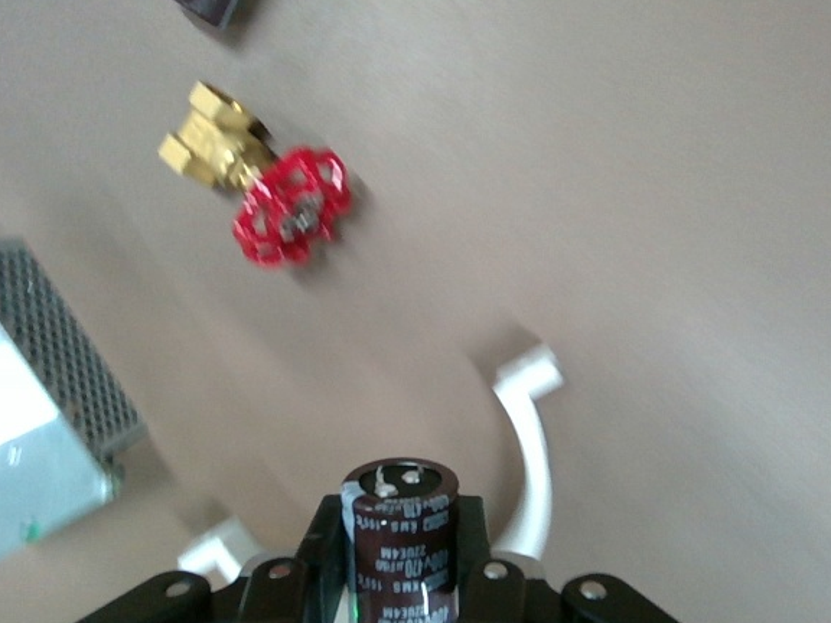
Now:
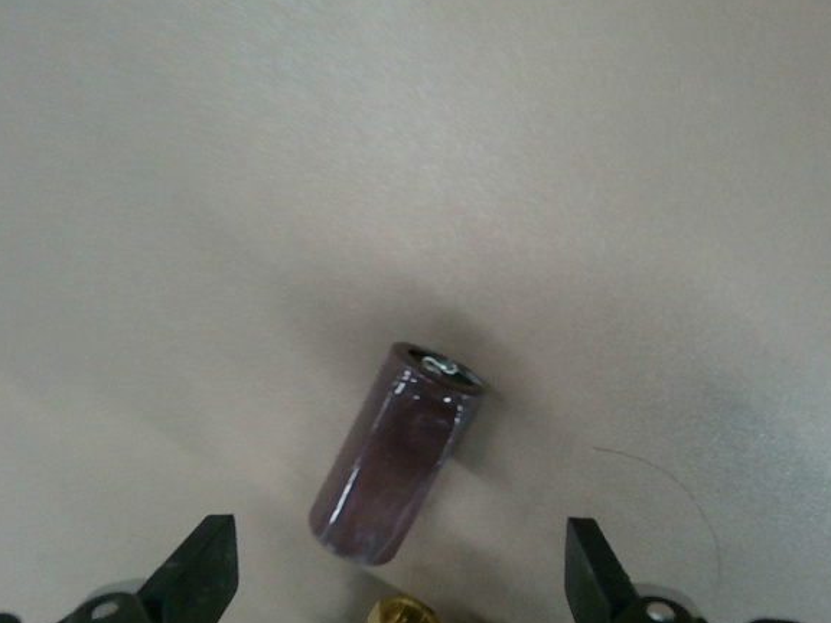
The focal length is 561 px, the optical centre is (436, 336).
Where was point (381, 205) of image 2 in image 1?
out of view
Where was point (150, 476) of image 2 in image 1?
out of view
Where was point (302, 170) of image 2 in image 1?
out of view
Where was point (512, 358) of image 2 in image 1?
out of view
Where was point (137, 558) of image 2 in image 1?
[12, 59]
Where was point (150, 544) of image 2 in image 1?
[23, 45]
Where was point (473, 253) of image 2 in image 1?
out of view
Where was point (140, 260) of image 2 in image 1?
out of view
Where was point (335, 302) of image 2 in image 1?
out of view
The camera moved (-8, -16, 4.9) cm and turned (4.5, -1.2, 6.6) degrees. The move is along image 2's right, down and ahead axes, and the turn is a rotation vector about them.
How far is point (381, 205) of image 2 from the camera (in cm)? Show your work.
Same point in image 1: out of view, so can't triangulate
Estimated depth ≈ 17.3 cm
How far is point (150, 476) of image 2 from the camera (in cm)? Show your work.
Same point in image 1: out of view, so can't triangulate
Estimated depth ≈ 19.6 cm
